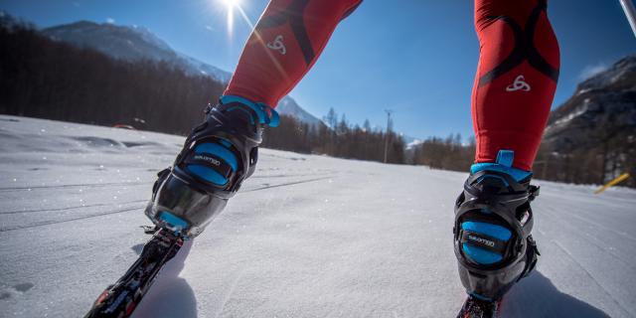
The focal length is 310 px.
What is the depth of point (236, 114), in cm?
48.7
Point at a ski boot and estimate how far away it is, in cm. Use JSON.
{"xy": [210, 166], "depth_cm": 45.7}
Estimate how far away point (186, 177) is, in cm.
44.7
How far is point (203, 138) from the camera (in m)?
0.47
